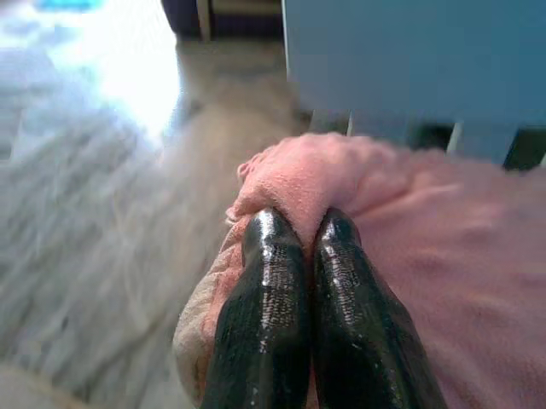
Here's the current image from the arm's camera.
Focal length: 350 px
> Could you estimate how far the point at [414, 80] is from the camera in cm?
24.4 cm
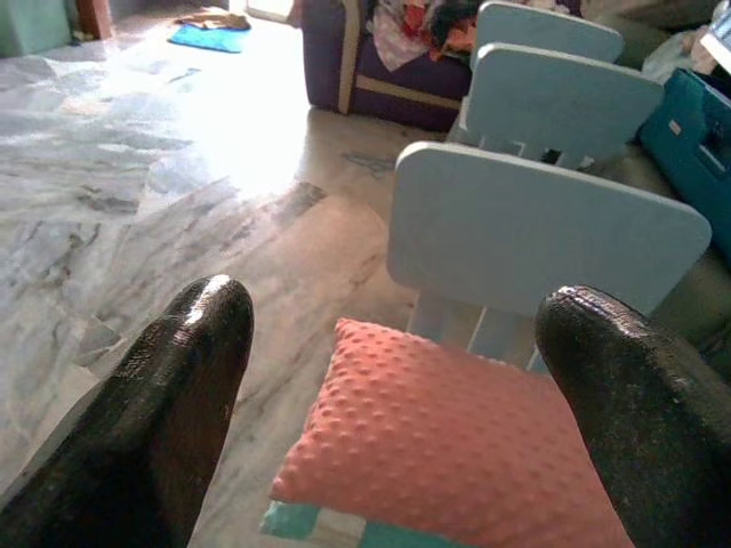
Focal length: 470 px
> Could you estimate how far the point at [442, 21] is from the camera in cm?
161.2 cm
